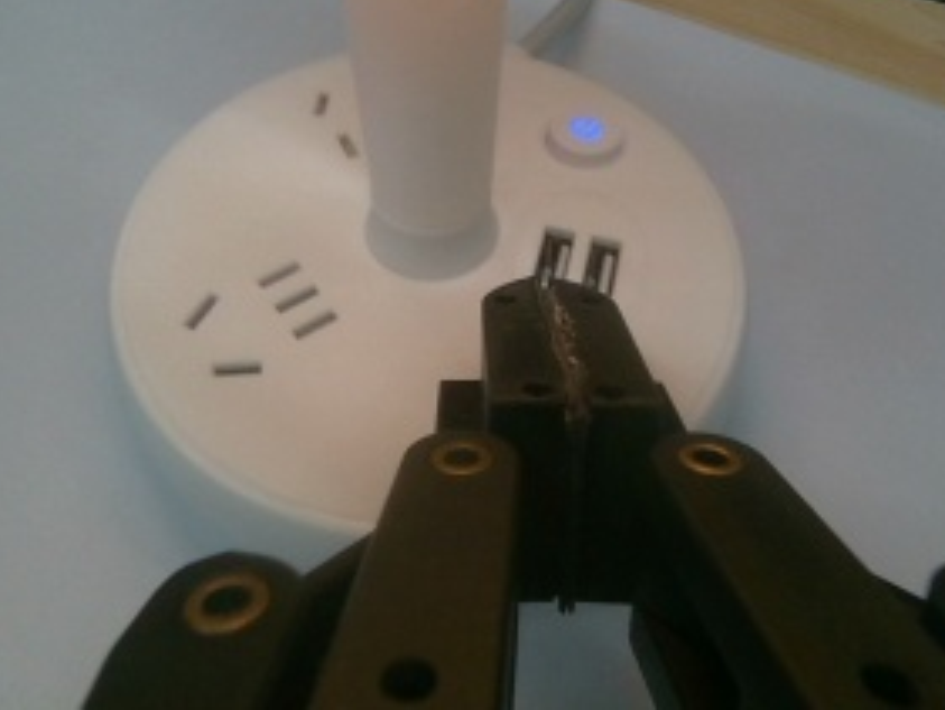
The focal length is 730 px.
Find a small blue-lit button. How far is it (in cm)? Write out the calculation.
Pixel: (583, 136)
Edges: (550, 144), (619, 134)
Apparent size = sqrt((619 - 550)^2 + (144 - 134)^2) = 70 px
Physical size: about 1.5 cm
Distance = focal length * physical size / apparent size = 730 * 1.5 / 70 = 15.6 cm
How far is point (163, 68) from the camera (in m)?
0.208
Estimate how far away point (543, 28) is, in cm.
21.7
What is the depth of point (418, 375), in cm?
11.7
